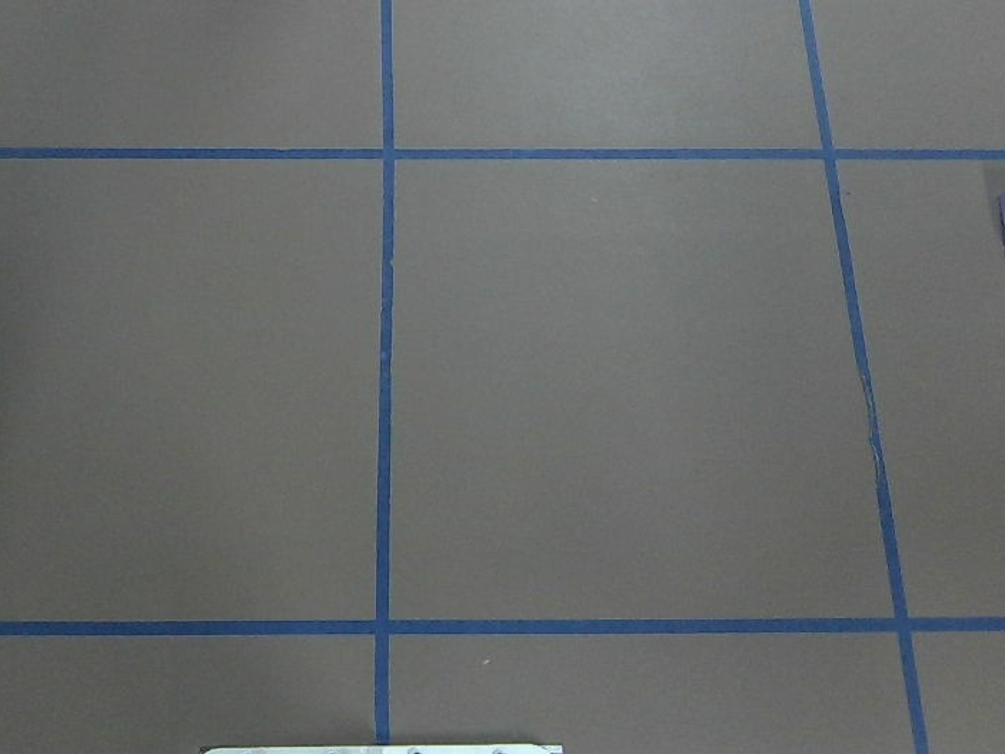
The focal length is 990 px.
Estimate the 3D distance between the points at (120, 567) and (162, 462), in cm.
8.5
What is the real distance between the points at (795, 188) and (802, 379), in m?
0.179
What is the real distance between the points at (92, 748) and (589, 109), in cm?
66.9
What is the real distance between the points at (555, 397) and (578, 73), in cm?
31.3
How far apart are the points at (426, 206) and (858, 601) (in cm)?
47.2
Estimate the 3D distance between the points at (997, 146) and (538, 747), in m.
0.667
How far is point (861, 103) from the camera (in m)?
0.929
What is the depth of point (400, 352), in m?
0.832
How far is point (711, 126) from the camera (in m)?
0.916
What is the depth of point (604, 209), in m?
0.886
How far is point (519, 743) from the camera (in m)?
0.729
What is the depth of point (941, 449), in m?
0.813
